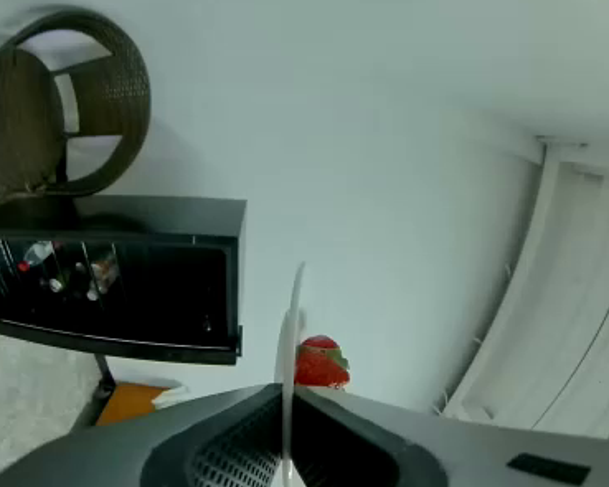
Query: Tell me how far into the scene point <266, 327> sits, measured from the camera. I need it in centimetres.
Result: 127.7 centimetres.
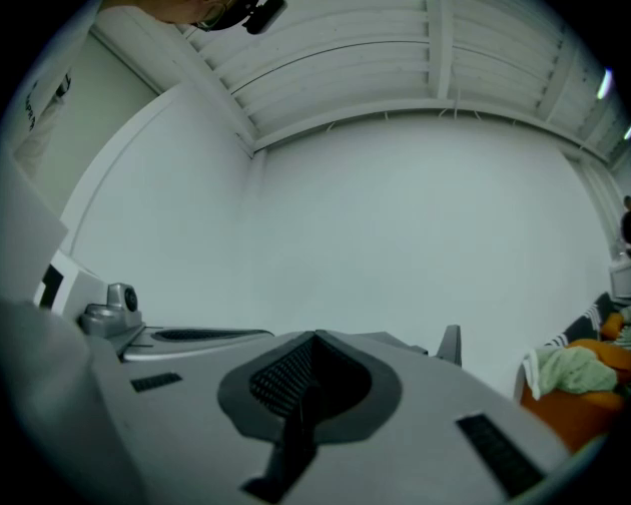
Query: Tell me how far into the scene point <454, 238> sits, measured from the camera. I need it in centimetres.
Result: 63.0 centimetres.
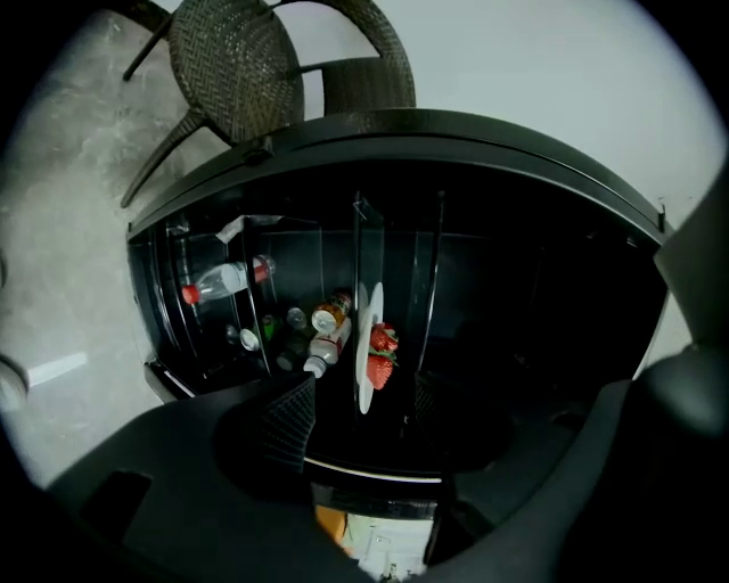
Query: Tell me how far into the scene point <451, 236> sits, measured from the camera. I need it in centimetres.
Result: 33.1 centimetres.
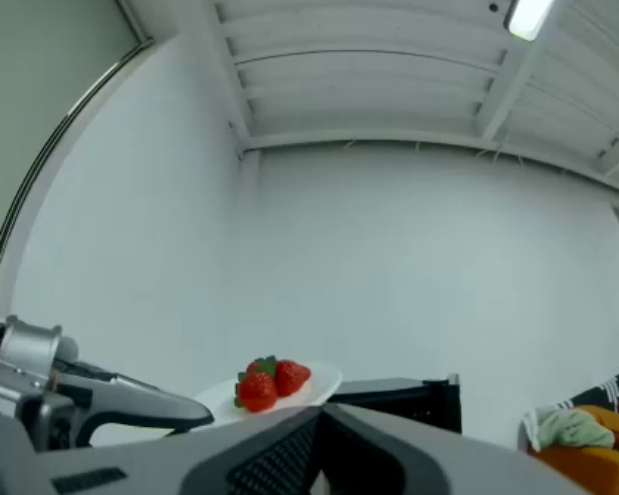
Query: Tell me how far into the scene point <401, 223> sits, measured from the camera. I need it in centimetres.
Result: 135.1 centimetres.
